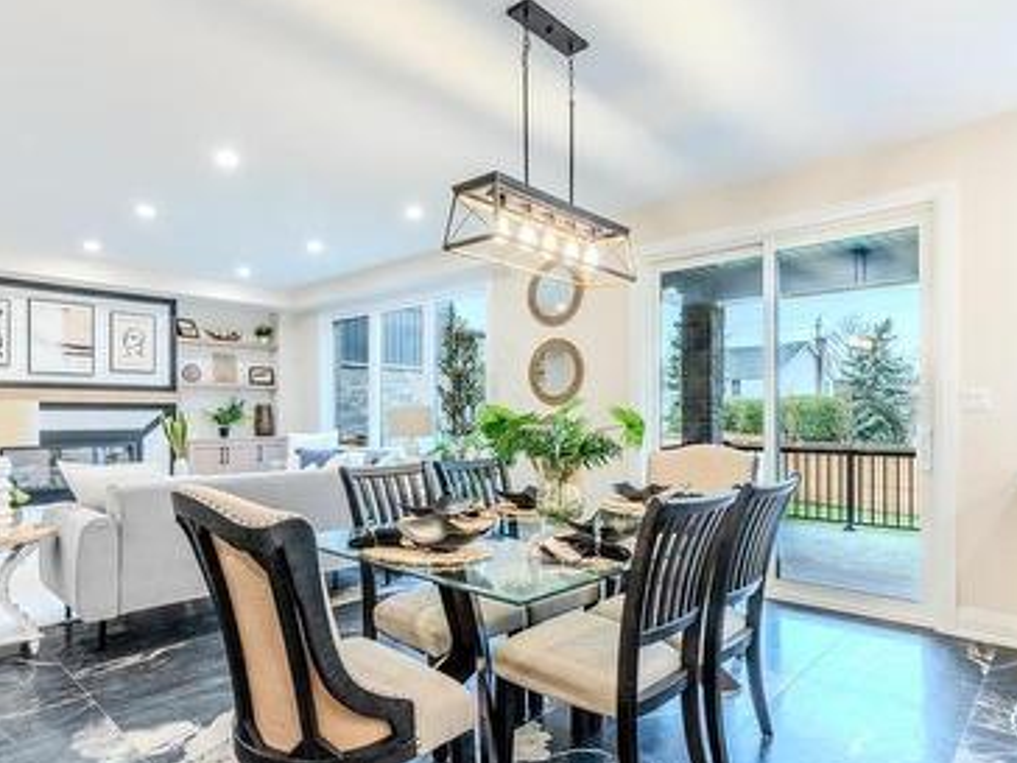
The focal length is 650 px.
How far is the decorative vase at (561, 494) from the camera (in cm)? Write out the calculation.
Edge pixels: (538, 497), (584, 497)
Physical size ≈ 17.8 cm
Size in pixels = 584 − 538 = 46 px
Distance = focal length × physical size ÷ size in pixels = 650 × 17.8 ÷ 46 = 251.5 cm
